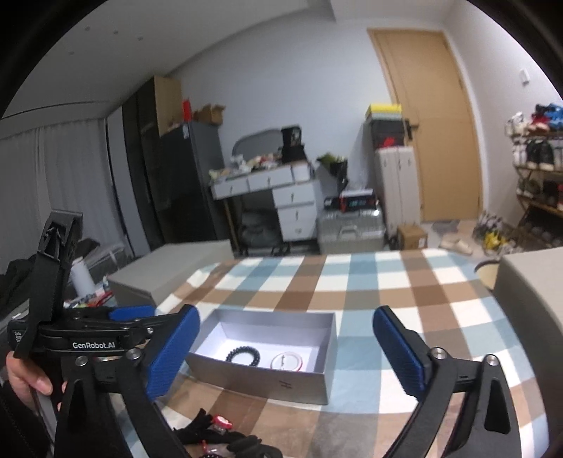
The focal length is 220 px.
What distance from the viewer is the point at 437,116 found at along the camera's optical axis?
56.69 inches

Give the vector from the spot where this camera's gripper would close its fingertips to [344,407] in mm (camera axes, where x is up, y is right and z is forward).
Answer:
(-139, 60, 51)

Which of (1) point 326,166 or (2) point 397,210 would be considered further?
(1) point 326,166

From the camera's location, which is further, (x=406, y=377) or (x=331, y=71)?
(x=331, y=71)

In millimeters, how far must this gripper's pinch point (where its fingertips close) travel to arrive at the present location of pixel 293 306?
273

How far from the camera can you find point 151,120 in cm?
187.8

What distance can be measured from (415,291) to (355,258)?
0.201 metres

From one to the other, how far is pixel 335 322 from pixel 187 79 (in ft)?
10.332

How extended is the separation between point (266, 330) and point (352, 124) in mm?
2037

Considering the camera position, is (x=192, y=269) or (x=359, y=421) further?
(x=192, y=269)

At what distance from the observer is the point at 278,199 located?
1.771 meters

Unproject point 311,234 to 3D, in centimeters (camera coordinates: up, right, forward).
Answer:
(8.6, 20.1, 180.6)

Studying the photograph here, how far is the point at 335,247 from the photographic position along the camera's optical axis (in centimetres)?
149.2

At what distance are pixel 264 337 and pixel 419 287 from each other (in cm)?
29.4

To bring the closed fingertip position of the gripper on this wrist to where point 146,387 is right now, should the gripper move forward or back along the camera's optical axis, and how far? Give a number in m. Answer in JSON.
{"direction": "back", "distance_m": 0.078}

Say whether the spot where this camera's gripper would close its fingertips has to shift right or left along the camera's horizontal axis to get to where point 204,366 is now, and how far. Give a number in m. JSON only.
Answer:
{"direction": "left", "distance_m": 0.102}

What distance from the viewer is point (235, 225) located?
88.23 inches

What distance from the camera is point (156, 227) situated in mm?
2403

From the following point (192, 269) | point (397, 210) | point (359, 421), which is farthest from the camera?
point (397, 210)

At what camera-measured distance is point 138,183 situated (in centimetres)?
225.2

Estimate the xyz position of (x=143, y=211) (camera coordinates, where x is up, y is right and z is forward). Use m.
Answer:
(0.444, -1.902, 2.393)

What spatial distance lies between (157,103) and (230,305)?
8.557 ft

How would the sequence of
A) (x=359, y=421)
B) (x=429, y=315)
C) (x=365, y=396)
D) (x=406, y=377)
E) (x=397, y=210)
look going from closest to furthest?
(x=406, y=377) < (x=359, y=421) < (x=365, y=396) < (x=429, y=315) < (x=397, y=210)

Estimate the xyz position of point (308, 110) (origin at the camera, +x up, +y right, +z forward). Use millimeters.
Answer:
(1312, 200, 1820)

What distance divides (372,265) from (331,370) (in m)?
0.313

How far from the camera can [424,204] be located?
1.820 metres

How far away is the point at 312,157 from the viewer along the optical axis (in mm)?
1989
